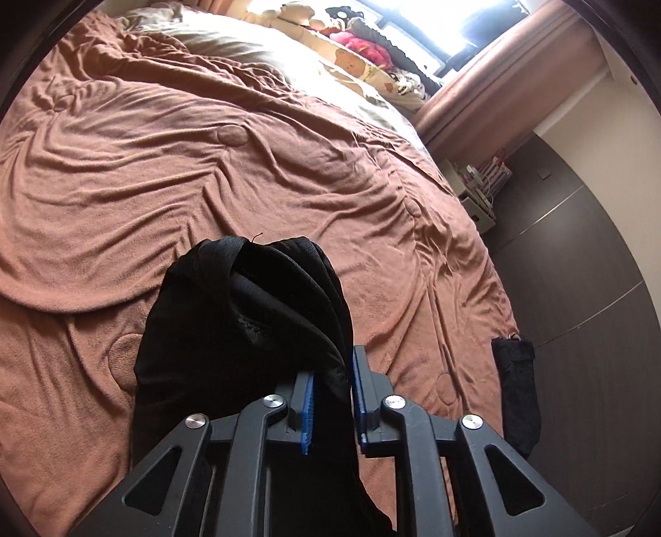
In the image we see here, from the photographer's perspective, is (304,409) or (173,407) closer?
(304,409)

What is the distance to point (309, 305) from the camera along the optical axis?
10.7 cm

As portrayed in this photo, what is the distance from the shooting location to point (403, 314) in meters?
0.351

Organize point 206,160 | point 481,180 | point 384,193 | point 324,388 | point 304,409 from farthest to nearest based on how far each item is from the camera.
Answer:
point 481,180, point 384,193, point 206,160, point 324,388, point 304,409

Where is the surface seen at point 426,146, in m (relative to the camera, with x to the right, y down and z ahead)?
(0.580, -0.863, 1.314)

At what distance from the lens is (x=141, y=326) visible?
0.166 meters

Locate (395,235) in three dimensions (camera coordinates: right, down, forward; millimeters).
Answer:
(117, -95, 451)

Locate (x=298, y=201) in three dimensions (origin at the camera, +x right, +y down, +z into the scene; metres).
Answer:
(-0.048, -0.124, 0.353)

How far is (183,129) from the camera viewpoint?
28.1cm

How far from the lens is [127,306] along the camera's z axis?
0.534 ft

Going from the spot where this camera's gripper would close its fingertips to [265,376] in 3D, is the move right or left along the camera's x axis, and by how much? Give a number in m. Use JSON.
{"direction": "left", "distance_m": 0.029}

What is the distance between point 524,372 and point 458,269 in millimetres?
307

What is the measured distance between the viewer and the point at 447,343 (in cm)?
37.5

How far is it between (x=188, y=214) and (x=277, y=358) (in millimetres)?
229

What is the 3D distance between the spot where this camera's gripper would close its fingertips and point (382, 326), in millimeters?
195

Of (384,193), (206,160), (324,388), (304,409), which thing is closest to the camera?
(304,409)

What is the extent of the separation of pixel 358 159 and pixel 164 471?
0.532 m

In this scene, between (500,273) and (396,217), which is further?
(500,273)

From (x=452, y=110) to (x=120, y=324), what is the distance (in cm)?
165.2

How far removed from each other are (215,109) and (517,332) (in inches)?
35.56

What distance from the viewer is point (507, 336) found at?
0.547 m

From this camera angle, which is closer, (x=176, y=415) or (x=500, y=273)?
(x=176, y=415)

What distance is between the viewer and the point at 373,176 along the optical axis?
18.79 inches

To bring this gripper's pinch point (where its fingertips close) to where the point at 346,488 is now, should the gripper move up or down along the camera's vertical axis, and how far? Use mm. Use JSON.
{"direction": "down", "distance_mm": 72}

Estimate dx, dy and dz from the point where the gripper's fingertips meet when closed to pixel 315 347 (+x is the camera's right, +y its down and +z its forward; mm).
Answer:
(-6, -11, -32)

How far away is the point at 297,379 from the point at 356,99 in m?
1.053

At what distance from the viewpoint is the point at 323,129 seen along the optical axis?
0.456 meters
